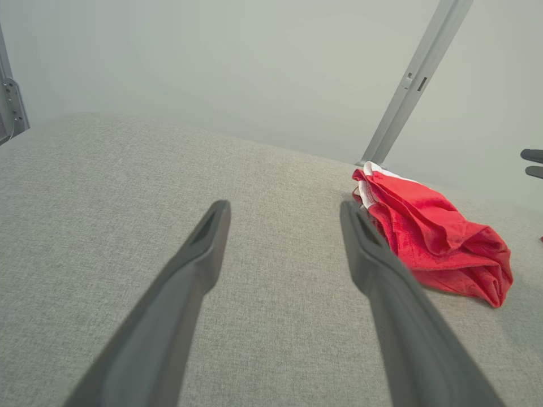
what's the real distance the surface at (48,242) to the garment at (435,238)
Give it in mm.
Around 362 mm
how far is the surface at (533,319) from the surface at (82,256) in real life
Give it in mm.
Around 472 mm
Which of the surface at (31,77) or the garment at (435,238) is the shorter distance from the camera?
The garment at (435,238)
distance from camera to the surface at (83,249) (mm)?
Around 242 mm
Kindly provide the distance between the surface at (31,77) and the surface at (509,234). Give it in mm.
Around 1111 mm
Say whether the surface at (533,319) sits closer to the lens than the surface at (48,242) does. Return a boolean.
False
is the surface at (509,234) further away than 180 mm from cam
Return a boolean.
True
How far does the surface at (98,319) sit from the surface at (83,249) (mm)?
Around 70 mm
